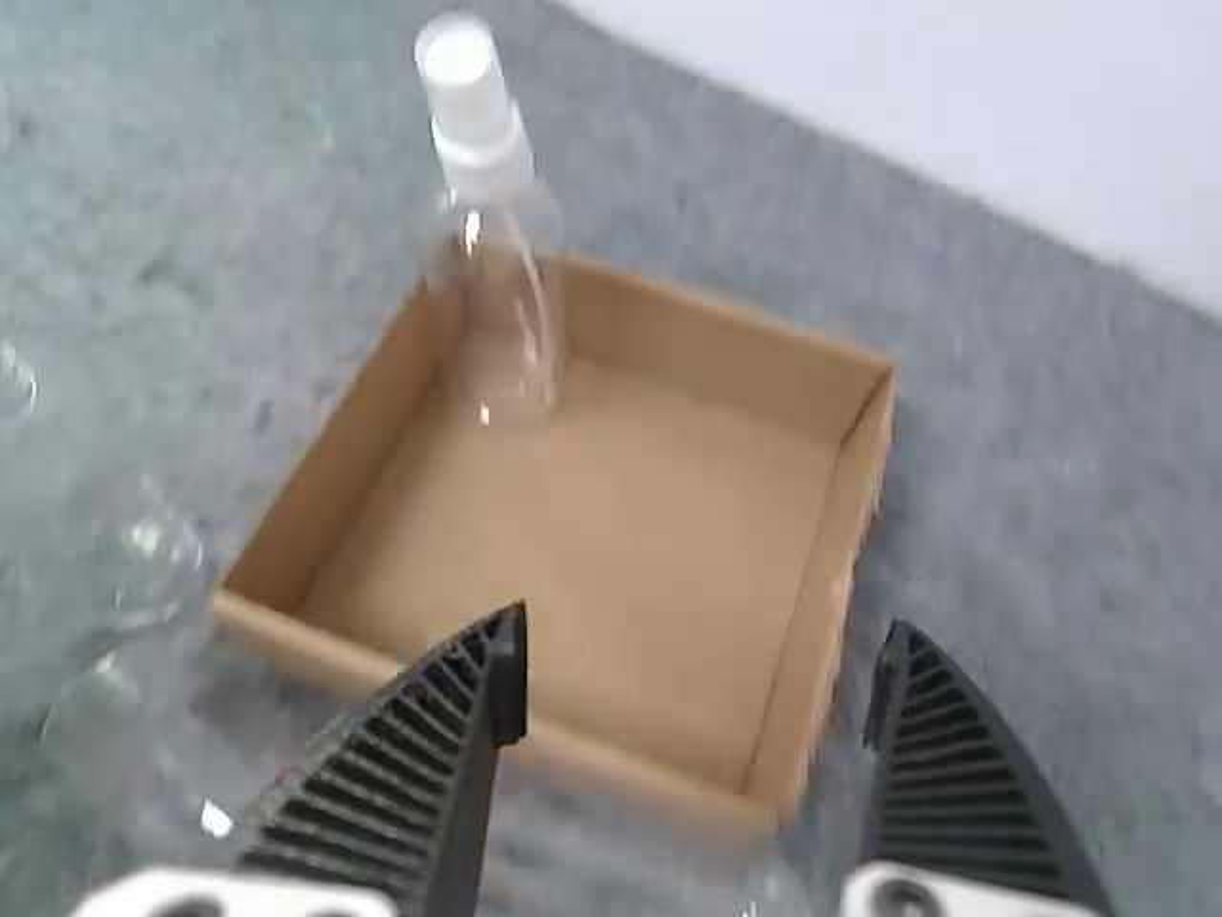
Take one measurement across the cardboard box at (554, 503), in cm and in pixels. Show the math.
Actual span ≈ 17.2 cm
Endpoints: (328, 427), (847, 602)
Apparent span = √((847 - 328)² + (602 - 427)²) = 548 px
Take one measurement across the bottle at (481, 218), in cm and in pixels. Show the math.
Actual span ≈ 3.8 cm
Endpoints: (435, 221), (561, 215)
Apparent span = √((561 - 435)² + (221 - 215)²) = 126 px
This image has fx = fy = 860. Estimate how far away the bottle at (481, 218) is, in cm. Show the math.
Depth = focal length · actual span / apparent span = 860 · 3.8 / 126 = 25.9 cm
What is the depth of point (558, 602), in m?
0.293
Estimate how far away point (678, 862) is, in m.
0.246
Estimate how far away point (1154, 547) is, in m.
0.328
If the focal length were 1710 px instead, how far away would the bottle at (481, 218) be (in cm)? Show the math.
Depth = focal length · actual span / apparent span = 1710 · 3.8 / 126 = 51.6 cm
